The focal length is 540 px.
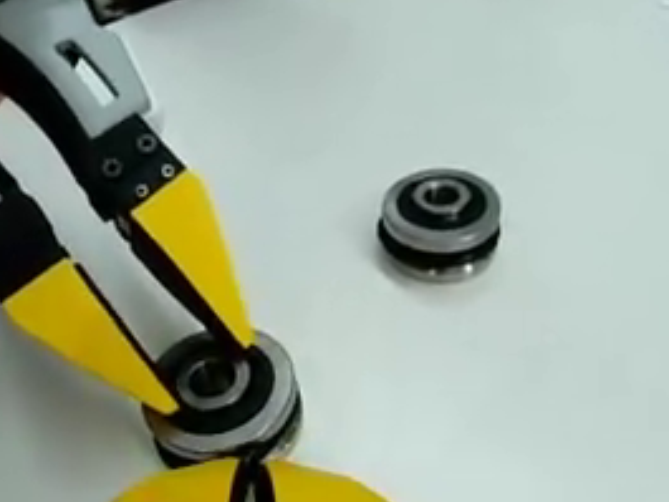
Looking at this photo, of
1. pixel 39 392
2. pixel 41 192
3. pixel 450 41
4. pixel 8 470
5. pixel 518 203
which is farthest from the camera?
pixel 450 41

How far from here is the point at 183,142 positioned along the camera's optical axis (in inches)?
10.89

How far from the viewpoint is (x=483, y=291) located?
174mm

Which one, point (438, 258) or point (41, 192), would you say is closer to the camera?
point (438, 258)

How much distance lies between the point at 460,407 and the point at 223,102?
23.8cm

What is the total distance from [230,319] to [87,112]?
66 mm

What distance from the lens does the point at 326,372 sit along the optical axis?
15.7cm

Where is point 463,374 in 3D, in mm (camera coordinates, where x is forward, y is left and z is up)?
(150, -38, -36)

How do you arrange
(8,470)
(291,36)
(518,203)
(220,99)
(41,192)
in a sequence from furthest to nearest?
(291,36) > (220,99) > (41,192) > (518,203) > (8,470)

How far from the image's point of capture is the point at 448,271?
0.174 m

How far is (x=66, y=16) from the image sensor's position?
0.395 ft

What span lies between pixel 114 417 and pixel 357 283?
0.299ft

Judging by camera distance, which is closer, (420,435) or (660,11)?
(420,435)

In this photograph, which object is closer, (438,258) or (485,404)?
(485,404)

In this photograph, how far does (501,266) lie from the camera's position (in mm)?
181

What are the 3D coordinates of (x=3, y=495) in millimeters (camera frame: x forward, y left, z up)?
(126, 95, -78)

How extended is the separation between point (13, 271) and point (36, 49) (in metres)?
0.059

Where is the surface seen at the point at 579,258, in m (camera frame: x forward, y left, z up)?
(0.178, -0.088, -0.005)

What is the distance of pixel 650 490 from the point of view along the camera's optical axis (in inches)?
4.41

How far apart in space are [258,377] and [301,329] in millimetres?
38

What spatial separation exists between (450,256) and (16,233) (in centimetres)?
12.7

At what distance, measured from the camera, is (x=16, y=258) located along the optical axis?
0.112 meters

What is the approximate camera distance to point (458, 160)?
0.233 metres
